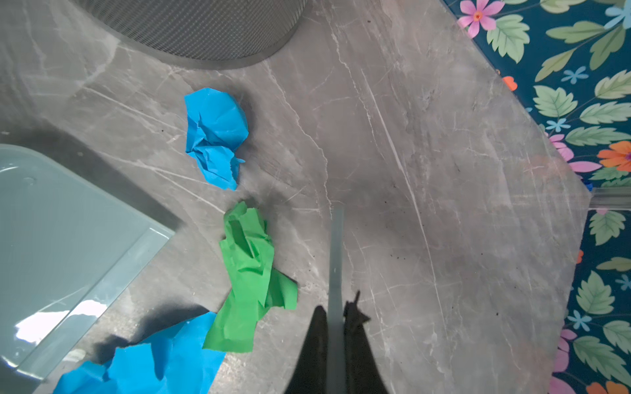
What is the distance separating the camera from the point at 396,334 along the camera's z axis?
264 millimetres

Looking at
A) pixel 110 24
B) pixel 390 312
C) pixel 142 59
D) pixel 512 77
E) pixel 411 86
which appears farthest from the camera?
pixel 512 77

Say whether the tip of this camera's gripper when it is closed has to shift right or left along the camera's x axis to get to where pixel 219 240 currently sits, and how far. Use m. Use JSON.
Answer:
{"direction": "left", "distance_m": 0.097}

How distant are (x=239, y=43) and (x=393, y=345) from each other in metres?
0.331

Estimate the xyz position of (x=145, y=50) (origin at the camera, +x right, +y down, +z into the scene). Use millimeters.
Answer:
(-149, -105, 178)

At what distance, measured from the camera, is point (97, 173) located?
0.548 ft

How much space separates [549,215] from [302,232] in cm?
45.9

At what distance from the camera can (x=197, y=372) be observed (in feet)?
0.584

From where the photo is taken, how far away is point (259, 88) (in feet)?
0.706

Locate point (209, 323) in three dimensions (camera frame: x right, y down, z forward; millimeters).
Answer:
(-101, 105, 186)

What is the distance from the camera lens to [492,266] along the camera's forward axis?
0.335 metres

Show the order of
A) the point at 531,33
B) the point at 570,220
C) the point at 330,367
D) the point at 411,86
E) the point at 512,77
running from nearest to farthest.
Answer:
the point at 330,367
the point at 411,86
the point at 531,33
the point at 512,77
the point at 570,220

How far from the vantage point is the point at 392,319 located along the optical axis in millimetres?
262

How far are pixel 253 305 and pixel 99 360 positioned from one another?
11.2cm

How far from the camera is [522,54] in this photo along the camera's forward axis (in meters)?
0.353

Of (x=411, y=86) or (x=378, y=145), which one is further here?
(x=411, y=86)

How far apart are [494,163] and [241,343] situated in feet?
1.319

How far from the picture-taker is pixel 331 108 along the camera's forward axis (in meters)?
0.244

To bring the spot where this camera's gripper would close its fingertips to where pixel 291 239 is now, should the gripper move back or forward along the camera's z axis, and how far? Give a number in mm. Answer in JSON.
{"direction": "forward", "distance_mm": 126}

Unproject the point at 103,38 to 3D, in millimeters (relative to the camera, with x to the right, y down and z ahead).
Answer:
(-176, -110, 172)

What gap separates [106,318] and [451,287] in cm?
35.9

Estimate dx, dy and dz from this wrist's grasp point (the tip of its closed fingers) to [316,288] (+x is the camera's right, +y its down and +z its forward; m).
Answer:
(-0.013, 0.045, 0.134)

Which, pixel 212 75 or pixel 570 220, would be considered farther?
pixel 570 220

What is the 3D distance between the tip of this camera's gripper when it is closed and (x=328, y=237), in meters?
0.142

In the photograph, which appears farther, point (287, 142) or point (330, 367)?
point (287, 142)

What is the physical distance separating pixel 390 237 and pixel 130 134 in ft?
0.873

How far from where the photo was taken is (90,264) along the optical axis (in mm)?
163
